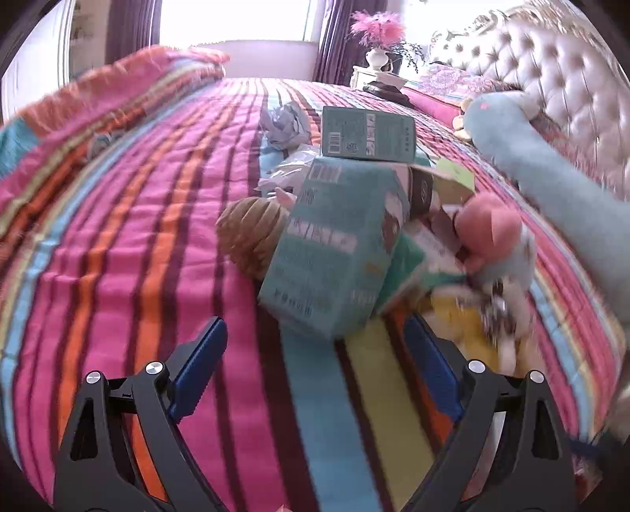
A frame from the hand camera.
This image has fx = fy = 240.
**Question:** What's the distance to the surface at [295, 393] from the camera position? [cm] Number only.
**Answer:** 12

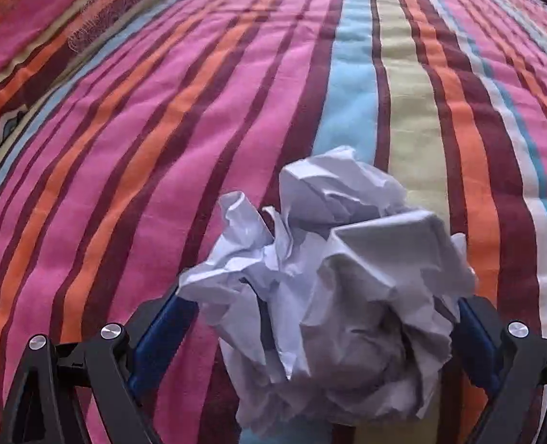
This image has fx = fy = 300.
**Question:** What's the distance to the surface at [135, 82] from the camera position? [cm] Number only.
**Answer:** 20

